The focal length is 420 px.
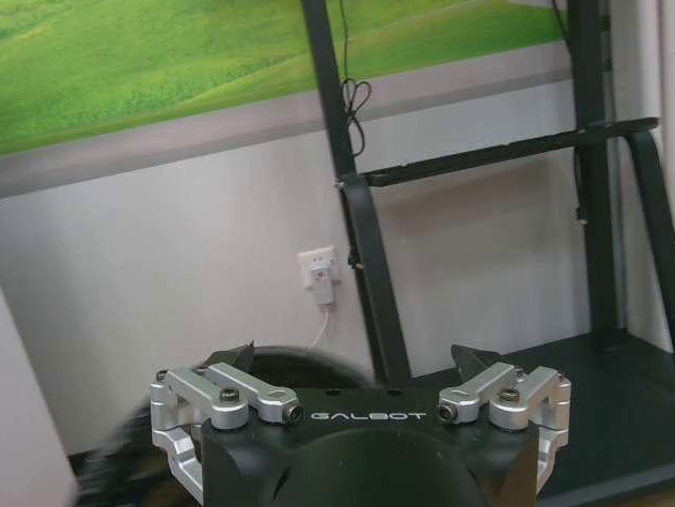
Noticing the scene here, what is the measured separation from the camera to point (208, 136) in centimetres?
89.4

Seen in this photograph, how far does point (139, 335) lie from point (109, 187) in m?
0.34

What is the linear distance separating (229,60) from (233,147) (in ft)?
0.58

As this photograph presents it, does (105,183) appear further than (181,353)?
No

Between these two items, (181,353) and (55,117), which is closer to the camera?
(55,117)

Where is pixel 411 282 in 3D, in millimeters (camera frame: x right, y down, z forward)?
(177, 70, 998)

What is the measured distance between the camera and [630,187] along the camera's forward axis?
899 mm

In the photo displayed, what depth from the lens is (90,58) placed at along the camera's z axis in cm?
84.4

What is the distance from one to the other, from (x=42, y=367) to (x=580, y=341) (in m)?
1.27

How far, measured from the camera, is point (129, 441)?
28.3cm

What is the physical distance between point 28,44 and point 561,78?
3.693 ft

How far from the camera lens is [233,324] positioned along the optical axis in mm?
982

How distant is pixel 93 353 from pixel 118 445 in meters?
0.81

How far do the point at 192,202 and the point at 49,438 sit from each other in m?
0.51

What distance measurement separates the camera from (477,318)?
103.1 centimetres

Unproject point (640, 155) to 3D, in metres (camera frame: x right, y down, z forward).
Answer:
(0.534, -0.172, 0.737)

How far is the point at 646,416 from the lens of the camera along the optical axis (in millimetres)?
732

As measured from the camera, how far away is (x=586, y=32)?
80.7 cm

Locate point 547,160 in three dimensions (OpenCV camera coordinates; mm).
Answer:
(486, -214, 970)

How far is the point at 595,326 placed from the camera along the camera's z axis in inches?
37.87
